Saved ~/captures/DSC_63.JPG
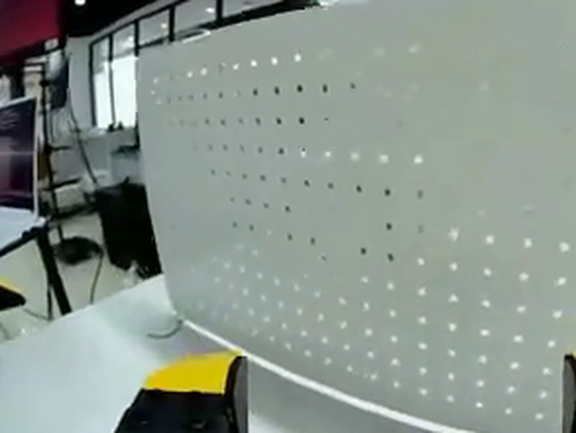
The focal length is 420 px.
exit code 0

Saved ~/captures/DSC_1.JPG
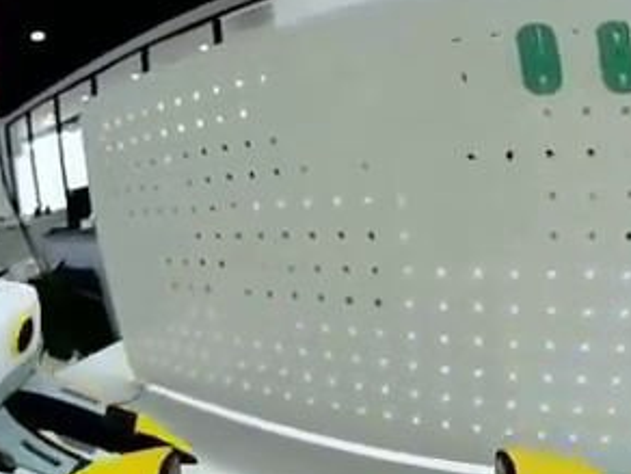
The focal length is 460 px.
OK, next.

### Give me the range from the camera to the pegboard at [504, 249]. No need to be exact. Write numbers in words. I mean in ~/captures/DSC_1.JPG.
twenty-eight centimetres

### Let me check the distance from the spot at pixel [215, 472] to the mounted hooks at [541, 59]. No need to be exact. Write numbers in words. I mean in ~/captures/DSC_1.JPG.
forty-two centimetres

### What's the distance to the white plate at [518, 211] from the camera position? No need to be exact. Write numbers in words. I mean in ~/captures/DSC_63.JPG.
twenty-three centimetres

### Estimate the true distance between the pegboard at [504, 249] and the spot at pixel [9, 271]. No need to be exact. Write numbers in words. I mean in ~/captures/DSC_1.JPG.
five hundred seventeen centimetres

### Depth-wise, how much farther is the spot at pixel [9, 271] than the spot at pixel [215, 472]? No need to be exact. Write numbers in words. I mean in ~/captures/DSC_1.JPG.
three hundred seventy-six centimetres

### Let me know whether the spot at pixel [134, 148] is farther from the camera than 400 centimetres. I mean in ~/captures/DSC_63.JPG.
no

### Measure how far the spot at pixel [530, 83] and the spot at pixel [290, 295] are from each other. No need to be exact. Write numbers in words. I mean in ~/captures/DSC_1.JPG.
twenty-five centimetres

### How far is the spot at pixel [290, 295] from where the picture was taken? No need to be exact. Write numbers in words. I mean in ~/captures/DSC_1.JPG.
thirty-eight centimetres

